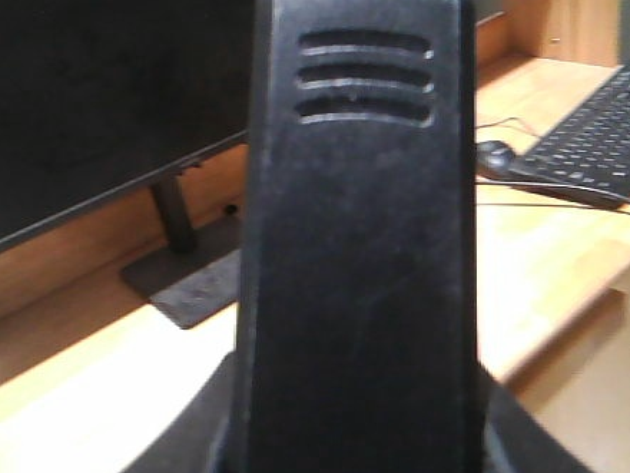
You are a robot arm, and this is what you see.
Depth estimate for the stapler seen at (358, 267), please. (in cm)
8.6
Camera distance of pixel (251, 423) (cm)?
8.1
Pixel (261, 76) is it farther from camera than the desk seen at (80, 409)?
no
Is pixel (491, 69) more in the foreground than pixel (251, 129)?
no
